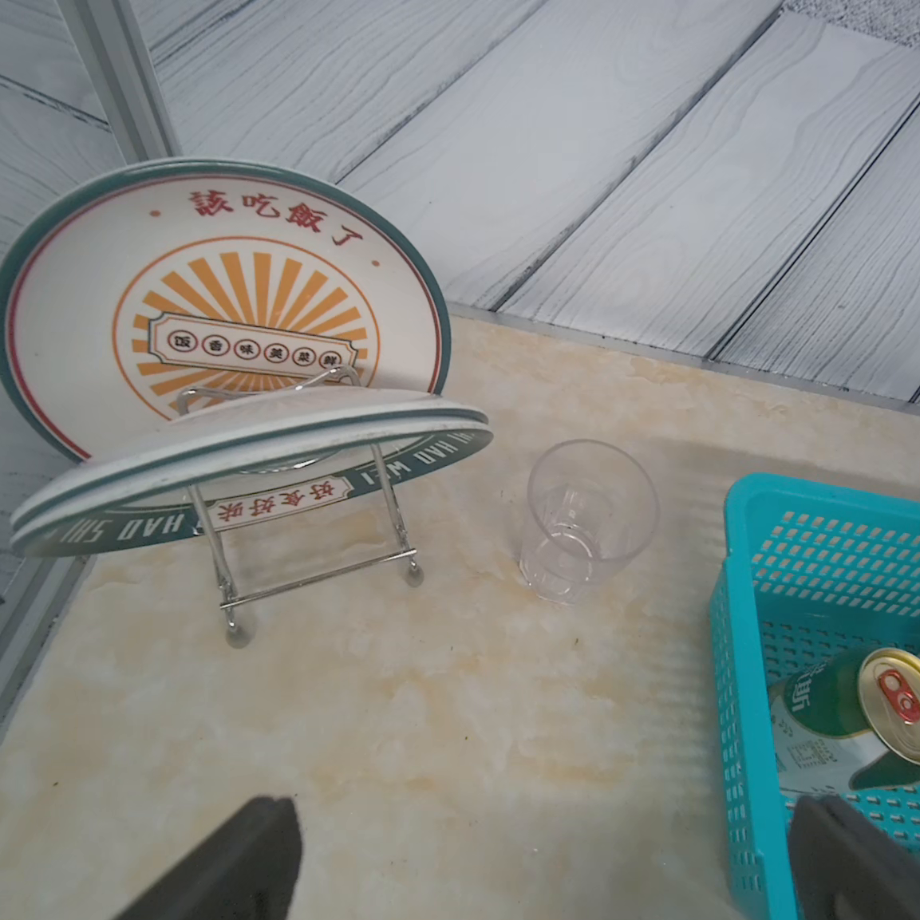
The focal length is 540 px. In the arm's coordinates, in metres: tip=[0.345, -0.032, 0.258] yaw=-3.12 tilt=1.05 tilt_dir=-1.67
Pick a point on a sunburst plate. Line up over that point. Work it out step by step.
Sunburst plate: at (208, 306)
Where the gripper would land: (439, 847)
Error right in the image ≈ -0.136 m
Error up in the image ≈ 0.200 m
Image right, in the arm's axes = (cos(yaw), sin(yaw)) = (cos(-3.12), sin(-3.12)) = (-1.000, -0.022)
Image up, in the arm's axes = (-sin(yaw), cos(yaw)) = (0.022, -1.000)
Move = error right · image right + error up · image up = -0.136 · (-1.000, -0.022) + 0.200 · (0.022, -1.000) = (0.140, -0.197) m
New position = tip + move = (0.345, -0.032) + (0.140, -0.197) = (0.485, -0.229) m
Distance to move = √(0.140² + (-0.197)²) = 0.242 m
Lined up before moving (within 0.02 m)? 0.242 ≥ 0.02, so no
